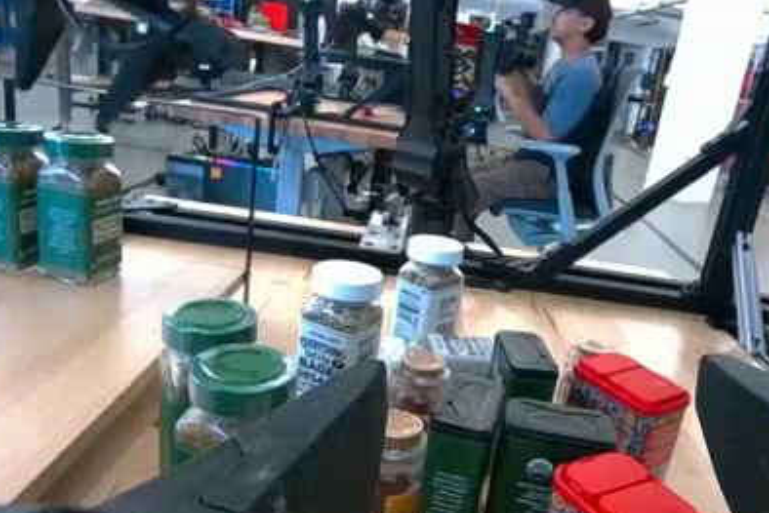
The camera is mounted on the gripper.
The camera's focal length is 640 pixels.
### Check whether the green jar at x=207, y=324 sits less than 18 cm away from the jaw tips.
nope

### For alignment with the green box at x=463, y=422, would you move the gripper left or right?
To line up with the green box at x=463, y=422, the gripper must shift left.

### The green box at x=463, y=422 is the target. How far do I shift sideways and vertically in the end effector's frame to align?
To line the gripper up with the green box at x=463, y=422 in its own frame, it should move 0.02 m left and 0.12 m down.

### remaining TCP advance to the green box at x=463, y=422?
The approach depth from the fingertips to the green box at x=463, y=422 is about 0.17 m.

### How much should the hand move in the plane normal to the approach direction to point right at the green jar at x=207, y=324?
In the gripper's frame, pointing the fingers straight at the green jar at x=207, y=324 calls for a shift of 0.14 m left and 0.07 m down.

